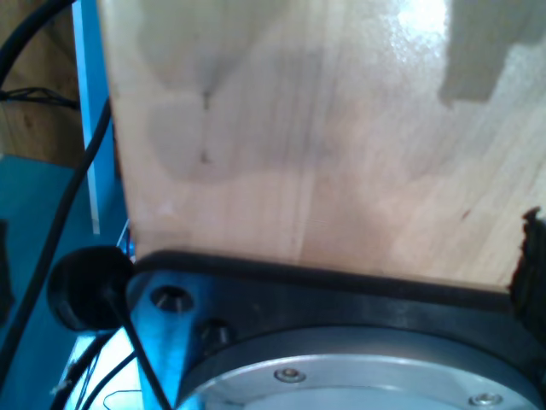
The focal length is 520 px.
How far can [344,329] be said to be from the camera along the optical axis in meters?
0.134

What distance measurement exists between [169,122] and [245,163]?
0.019 meters

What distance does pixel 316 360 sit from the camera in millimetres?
134

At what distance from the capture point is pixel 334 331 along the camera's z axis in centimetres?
13.4

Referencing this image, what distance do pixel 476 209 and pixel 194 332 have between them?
86 millimetres

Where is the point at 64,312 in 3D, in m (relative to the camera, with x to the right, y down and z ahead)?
(-0.057, 0.029, 0.145)

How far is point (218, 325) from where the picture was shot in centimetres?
15.0

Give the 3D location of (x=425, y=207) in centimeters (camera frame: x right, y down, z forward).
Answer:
(3.5, 0.0, 11.9)

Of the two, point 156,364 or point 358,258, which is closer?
point 358,258

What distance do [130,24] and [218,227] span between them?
0.173 feet

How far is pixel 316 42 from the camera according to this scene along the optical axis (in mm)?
95

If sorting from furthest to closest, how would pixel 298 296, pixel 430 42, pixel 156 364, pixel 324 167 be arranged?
pixel 156 364, pixel 298 296, pixel 324 167, pixel 430 42

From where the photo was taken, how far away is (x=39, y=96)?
118.4 cm

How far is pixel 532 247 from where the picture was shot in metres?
0.125

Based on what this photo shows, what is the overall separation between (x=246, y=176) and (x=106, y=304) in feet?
0.206

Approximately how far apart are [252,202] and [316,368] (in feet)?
0.159

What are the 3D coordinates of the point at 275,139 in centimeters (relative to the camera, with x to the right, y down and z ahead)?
(0.1, -1.5, 11.0)

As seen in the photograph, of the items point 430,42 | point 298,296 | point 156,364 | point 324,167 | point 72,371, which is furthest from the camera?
point 72,371

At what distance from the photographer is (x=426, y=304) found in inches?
5.33

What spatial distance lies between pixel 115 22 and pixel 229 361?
0.089 meters

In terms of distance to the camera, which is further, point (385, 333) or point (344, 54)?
point (385, 333)

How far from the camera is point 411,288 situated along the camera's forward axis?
5.38 inches
